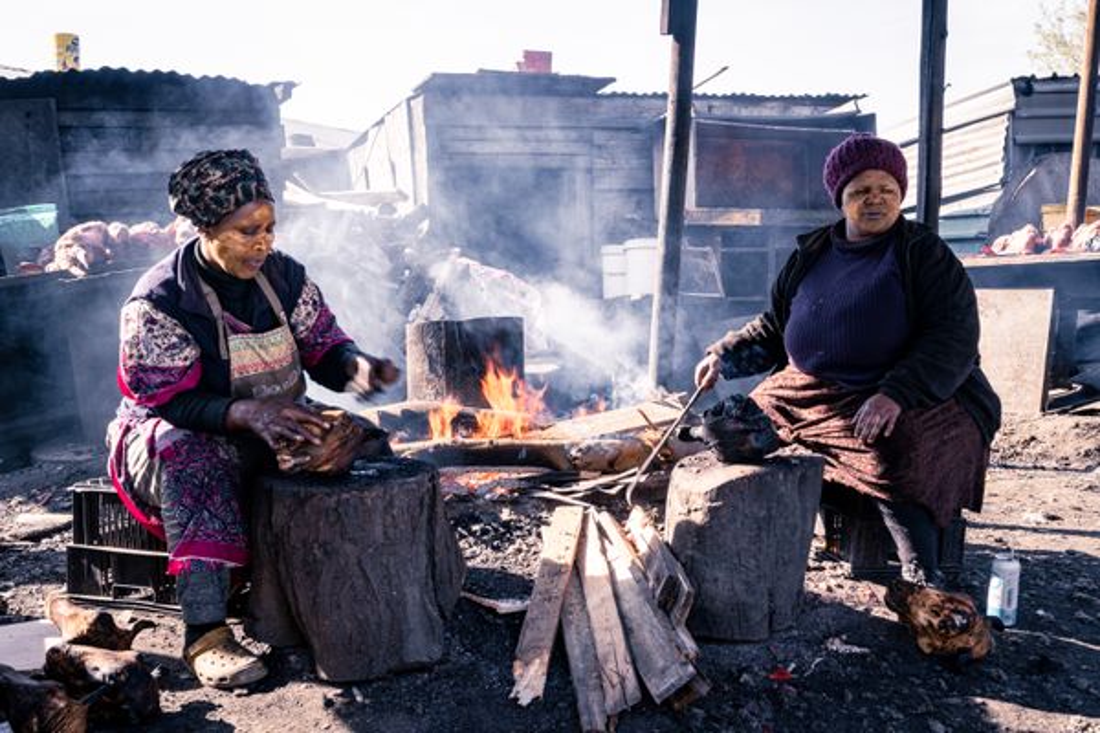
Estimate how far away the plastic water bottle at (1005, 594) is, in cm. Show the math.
Endpoints: (1010, 552), (1004, 627)
Real size ≈ 33.4 cm
Size in the image = sqrt((1010 - 1004)^2 + (627 - 552)^2) = 75 px
Focal length ≈ 800 px
Depth = focal length * real size / size in the image = 800 * 33.4 / 75 = 356.3 cm
